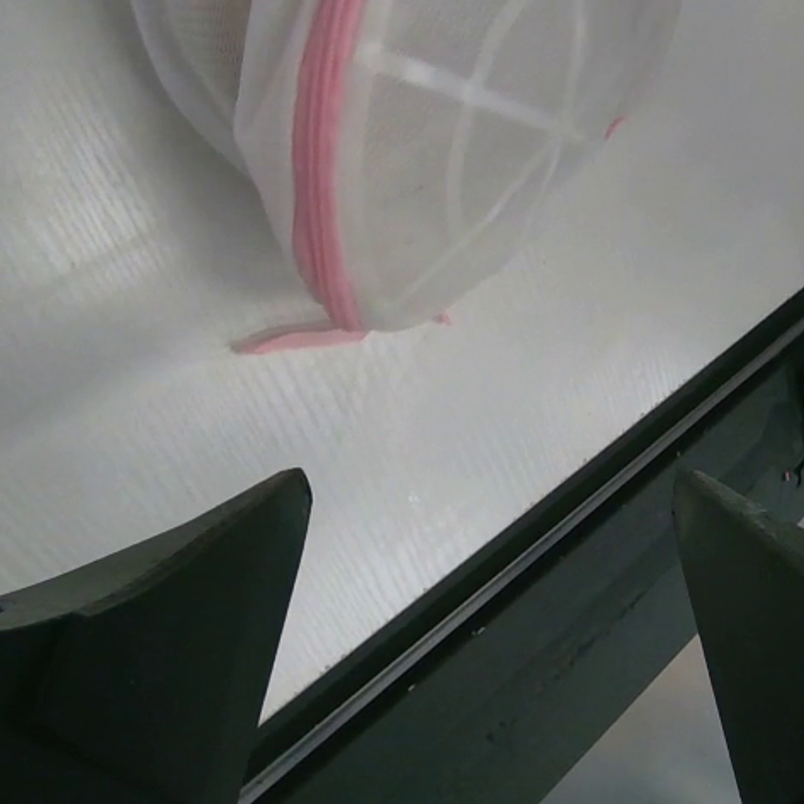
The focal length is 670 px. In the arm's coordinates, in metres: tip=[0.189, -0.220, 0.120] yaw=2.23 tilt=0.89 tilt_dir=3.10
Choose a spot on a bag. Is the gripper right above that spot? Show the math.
Bag: at (407, 124)
Going straight down, the gripper lands at: (294, 394)
Offset right in the picture ≈ -0.003 m
Offset up in the picture ≈ 0.078 m
Picture right, in the arm's axes = (cos(yaw), sin(yaw)) = (cos(2.23), sin(2.23)) = (-0.612, 0.790)
Picture up, in the arm's axes = (-sin(yaw), cos(yaw)) = (-0.790, -0.612)
Move = offset right * picture right + offset up * picture up = -0.003 * (-0.612, 0.790) + 0.078 * (-0.790, -0.612) = (-0.060, -0.050) m
Goal = tip + move = (0.189, -0.220) + (-0.060, -0.050) = (0.129, -0.270) m
Length of the move = sqrt((-0.060)^2 + (-0.050)^2) = 0.078 m
Lined up (within 0.02 m)? 0.078 >= 0.02, so no
